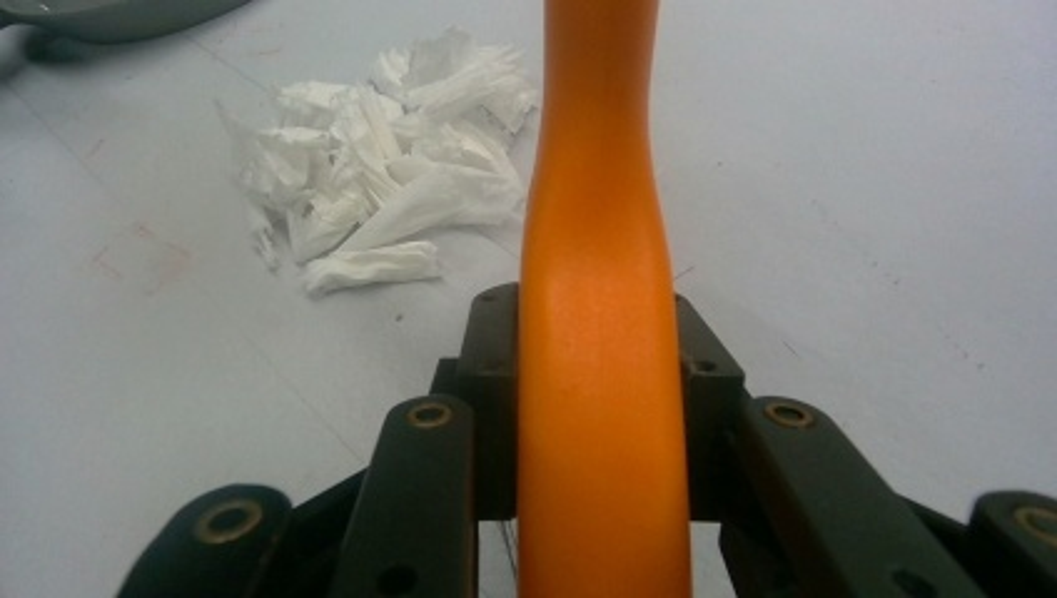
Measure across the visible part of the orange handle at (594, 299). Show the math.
Physical size ≈ 2.2 cm
Opposite edges: (522, 299), (671, 299)
Apparent size = 671 - 522 = 149 px
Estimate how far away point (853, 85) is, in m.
0.233
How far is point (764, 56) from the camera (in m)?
0.250
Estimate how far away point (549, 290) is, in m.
0.081
